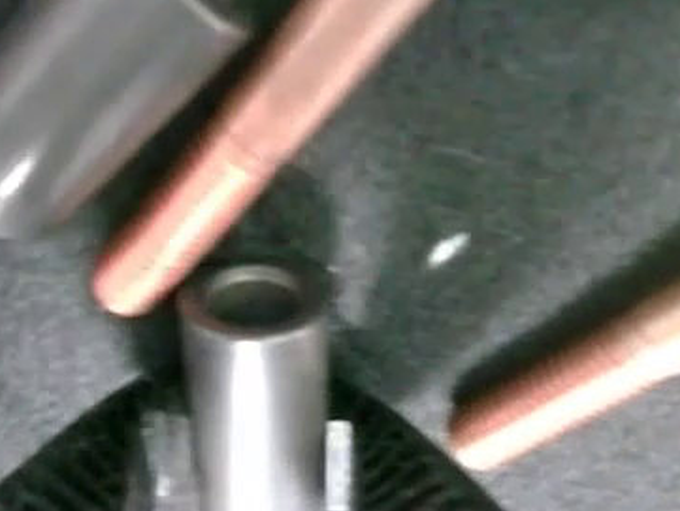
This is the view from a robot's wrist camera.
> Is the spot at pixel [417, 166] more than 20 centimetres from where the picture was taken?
no
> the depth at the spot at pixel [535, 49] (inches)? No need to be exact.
4 inches
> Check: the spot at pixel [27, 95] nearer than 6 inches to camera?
yes
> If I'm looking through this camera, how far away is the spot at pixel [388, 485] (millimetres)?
103 millimetres
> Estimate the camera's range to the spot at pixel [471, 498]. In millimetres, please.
101 millimetres
